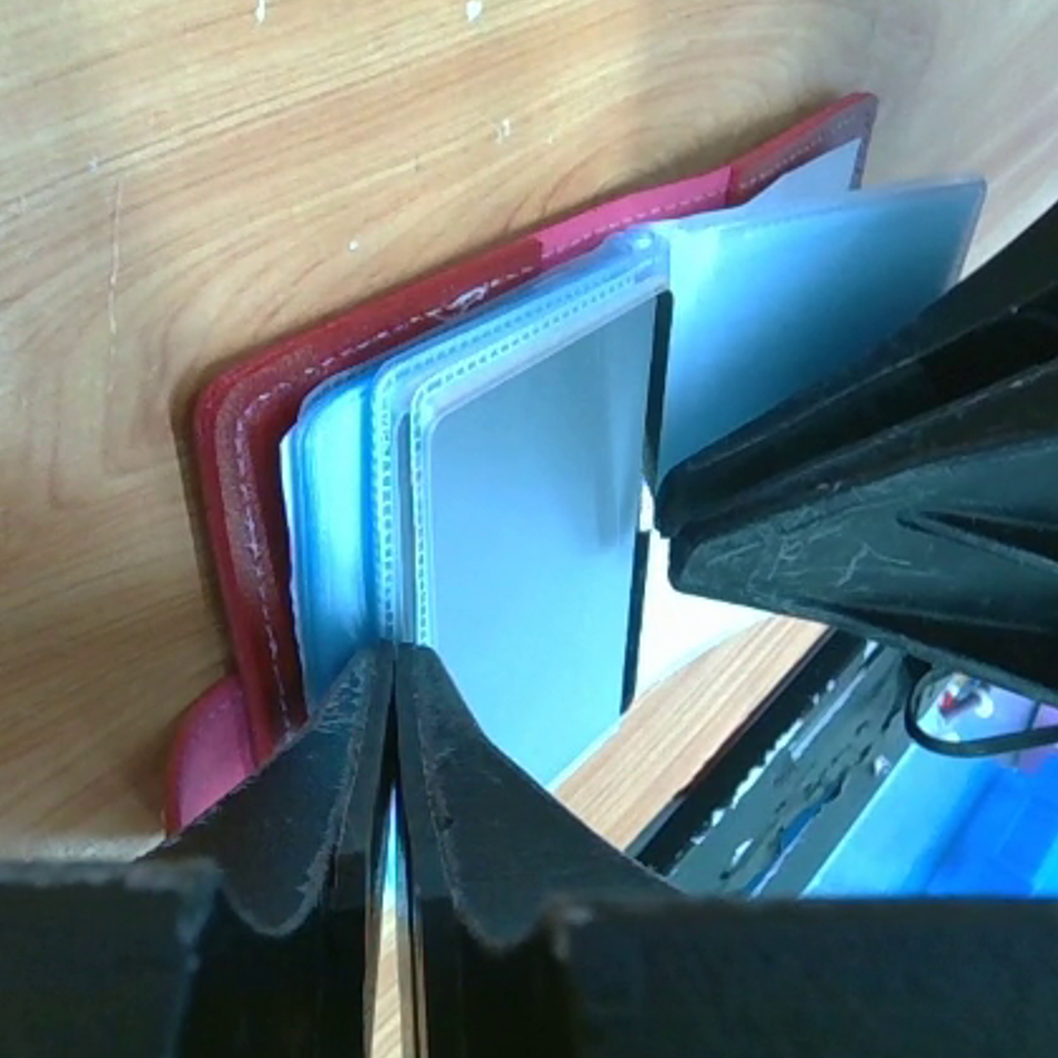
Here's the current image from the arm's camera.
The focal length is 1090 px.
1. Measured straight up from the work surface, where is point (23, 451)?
Point (23, 451) is 0.0 centimeters above the work surface.
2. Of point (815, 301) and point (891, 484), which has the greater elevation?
The one that's higher is point (891, 484).
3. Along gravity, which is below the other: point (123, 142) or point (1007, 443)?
The one that's lower is point (123, 142).
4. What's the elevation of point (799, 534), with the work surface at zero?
Relative to the work surface, the height of point (799, 534) is 3.5 centimeters.
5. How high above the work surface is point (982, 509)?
Point (982, 509) is 5.6 centimeters above the work surface.
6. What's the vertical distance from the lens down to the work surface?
The lens's height over the work surface is 9.2 centimeters.
